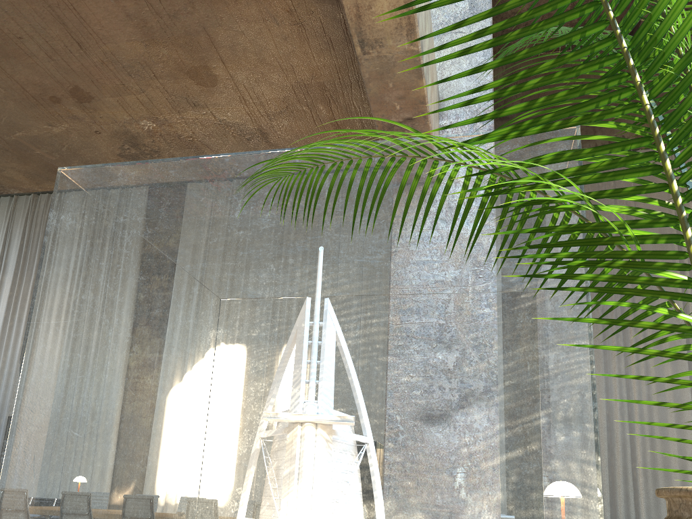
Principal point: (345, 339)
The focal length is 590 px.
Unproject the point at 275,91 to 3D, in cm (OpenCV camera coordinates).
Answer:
(-50, -176, 420)

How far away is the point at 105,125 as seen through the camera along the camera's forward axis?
4.70 meters

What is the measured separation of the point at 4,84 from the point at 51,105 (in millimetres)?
326

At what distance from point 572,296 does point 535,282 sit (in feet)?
25.3

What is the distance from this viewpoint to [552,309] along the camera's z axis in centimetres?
4756

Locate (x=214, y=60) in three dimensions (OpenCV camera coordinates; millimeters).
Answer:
(-871, -1850, 3934)

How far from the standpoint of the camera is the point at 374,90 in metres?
3.35

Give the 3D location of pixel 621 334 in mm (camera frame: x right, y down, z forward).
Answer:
(5498, -99, 11857)

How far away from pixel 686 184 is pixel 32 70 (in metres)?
4.78

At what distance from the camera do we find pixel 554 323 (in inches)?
1929

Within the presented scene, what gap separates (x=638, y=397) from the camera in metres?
11.5

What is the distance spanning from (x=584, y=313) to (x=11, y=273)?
150ft

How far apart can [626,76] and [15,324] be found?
17090mm

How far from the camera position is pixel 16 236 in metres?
15.9

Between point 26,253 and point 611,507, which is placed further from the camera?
point 26,253

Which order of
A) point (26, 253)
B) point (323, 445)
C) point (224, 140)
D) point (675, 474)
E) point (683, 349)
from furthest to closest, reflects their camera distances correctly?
point (323, 445) → point (26, 253) → point (675, 474) → point (224, 140) → point (683, 349)

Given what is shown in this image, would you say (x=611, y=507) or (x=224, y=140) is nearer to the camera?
(x=224, y=140)

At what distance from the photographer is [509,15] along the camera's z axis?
1305 cm

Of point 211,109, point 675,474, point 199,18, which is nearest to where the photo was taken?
point 199,18

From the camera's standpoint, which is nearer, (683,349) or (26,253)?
(683,349)

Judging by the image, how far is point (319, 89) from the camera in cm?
416

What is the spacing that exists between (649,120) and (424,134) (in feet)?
0.46

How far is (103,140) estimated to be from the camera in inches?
193
